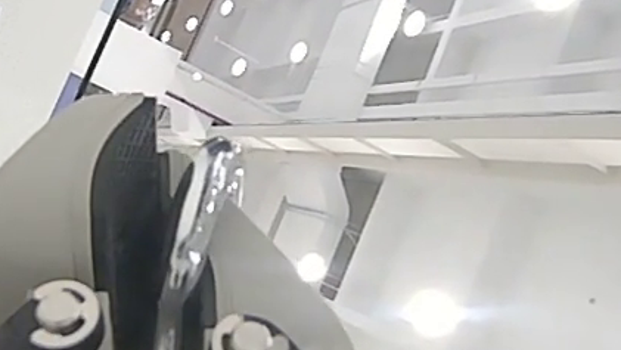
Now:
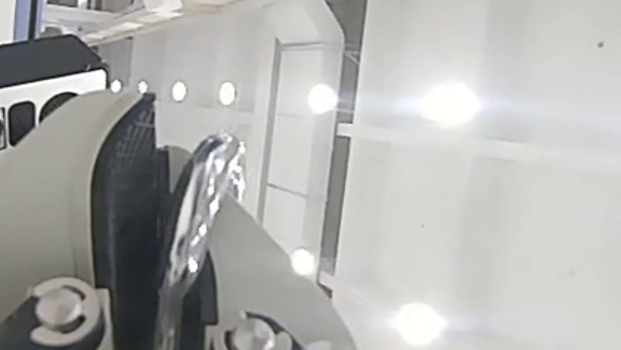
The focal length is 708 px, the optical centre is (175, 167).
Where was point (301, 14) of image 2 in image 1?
[315, 181]
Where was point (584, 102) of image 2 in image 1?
out of view
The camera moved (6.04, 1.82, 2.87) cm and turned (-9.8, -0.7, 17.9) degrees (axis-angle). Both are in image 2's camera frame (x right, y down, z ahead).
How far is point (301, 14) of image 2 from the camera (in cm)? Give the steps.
Same point in image 1: (315, 181)
Lens distortion: small
Without the rotation = (315, 181) rotated by (9.8, 0.7, -17.9) degrees = (305, 15)
Disparity in x = 305 - 301 = 4 px, too small to triangulate
Depth by eye ≈ 988.6 cm
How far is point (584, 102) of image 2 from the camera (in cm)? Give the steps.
Same point in image 1: out of view, so can't triangulate
Depth by eye ≈ 689.9 cm
